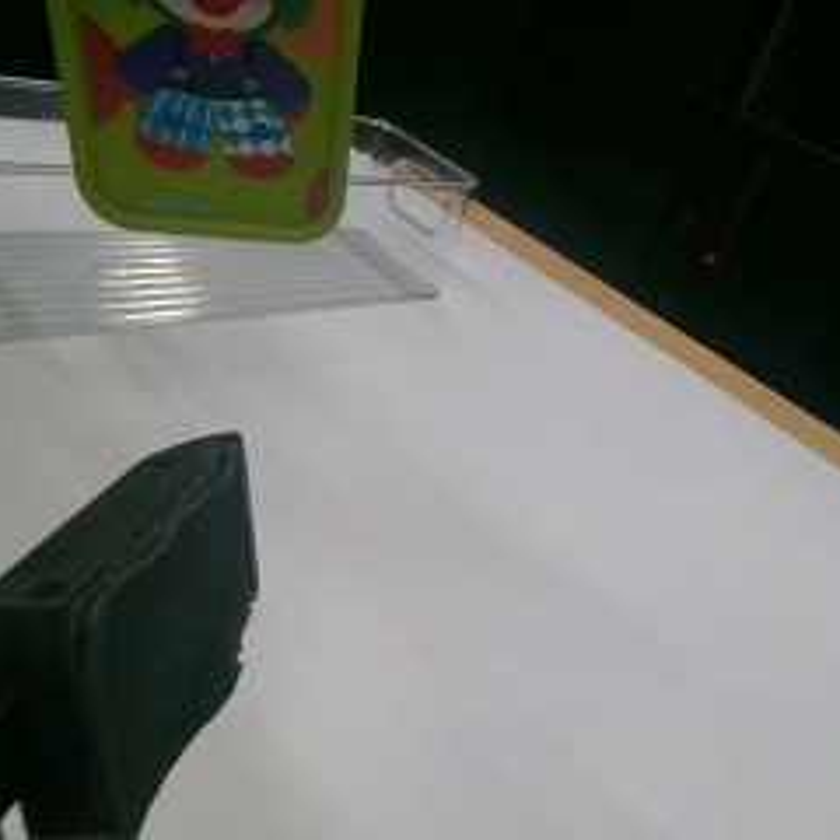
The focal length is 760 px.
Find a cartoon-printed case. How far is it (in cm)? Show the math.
Location: (208, 82)
Edges: (68, 120), (351, 120)
Size in the image = 351 − 68 = 283 px
Real size ≈ 7.4 cm
Distance = focal length × real size ÷ size in the image = 760 × 7.4 ÷ 283 = 19.9 cm
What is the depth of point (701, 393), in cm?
46.8
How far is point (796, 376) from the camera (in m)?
1.767
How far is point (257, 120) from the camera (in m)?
0.208
